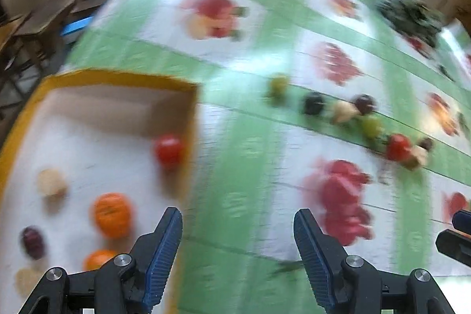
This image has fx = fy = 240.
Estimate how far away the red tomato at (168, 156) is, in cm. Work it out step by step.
Real size: about 3.1 cm
Endpoints: (166, 171), (171, 135)
Apparent size = sqrt((171 - 166)^2 + (171 - 135)^2) = 36 px
Distance from the camera = focal length * real size / apparent size = 240 * 3.1 / 36 = 20.7 cm
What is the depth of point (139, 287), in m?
0.068
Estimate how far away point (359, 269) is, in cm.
7.0
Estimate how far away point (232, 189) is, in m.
0.216
